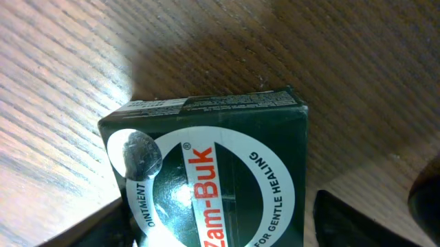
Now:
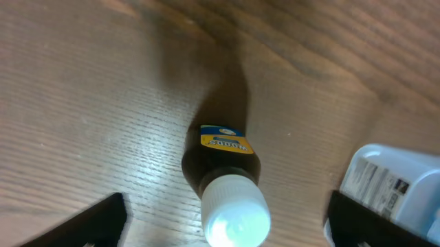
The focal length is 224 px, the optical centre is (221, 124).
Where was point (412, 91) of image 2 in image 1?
out of view
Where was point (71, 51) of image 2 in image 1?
out of view
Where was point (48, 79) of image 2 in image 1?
out of view
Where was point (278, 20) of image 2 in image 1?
out of view
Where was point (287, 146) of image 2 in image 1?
out of view
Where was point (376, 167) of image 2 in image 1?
out of view
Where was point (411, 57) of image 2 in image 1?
out of view
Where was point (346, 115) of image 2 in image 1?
out of view
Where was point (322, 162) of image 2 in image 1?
out of view
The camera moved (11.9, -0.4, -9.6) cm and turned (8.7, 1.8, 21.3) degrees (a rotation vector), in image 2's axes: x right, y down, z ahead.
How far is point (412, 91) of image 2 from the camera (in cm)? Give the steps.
Match in image 1: out of view, so can't triangulate
Depth ~ 21.2 cm
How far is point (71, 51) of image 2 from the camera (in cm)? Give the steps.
Match in image 1: out of view, so can't triangulate
Depth ~ 16.9 cm
